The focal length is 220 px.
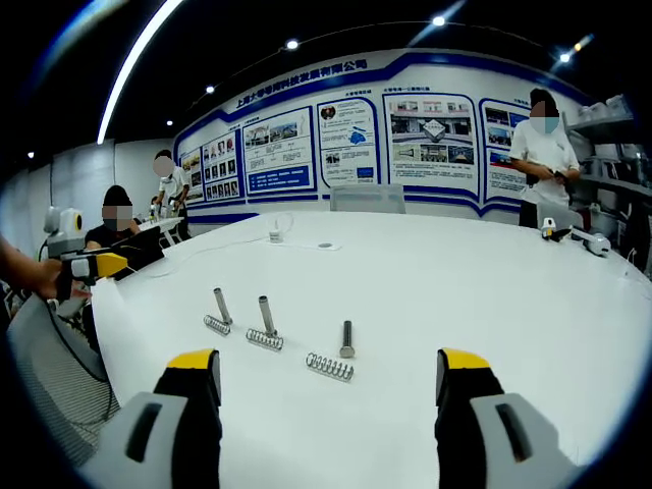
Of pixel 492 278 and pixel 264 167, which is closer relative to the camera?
pixel 492 278

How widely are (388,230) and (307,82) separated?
2406 millimetres

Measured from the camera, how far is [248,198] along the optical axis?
2951mm

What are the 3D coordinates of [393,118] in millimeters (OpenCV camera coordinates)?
(648, -1360, 1802)

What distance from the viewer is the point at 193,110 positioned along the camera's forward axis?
2.830 metres

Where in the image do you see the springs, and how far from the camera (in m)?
(328,367), 0.209 m

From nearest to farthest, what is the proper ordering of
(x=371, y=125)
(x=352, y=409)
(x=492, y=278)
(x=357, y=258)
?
(x=352, y=409) → (x=492, y=278) → (x=357, y=258) → (x=371, y=125)

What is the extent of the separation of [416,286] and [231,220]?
3.473 m

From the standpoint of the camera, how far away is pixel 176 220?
72.69 inches

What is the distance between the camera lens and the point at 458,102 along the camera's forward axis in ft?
4.718

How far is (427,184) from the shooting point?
1.914 metres

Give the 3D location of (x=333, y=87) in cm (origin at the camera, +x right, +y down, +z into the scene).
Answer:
(4.4, -188.2, 190.6)

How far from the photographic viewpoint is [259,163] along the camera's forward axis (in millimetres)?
2653

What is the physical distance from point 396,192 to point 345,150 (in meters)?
1.259

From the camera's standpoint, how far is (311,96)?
2044 millimetres

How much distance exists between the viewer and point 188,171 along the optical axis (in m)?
3.407

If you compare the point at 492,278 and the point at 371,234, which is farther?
the point at 371,234

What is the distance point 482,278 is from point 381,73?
2.360m
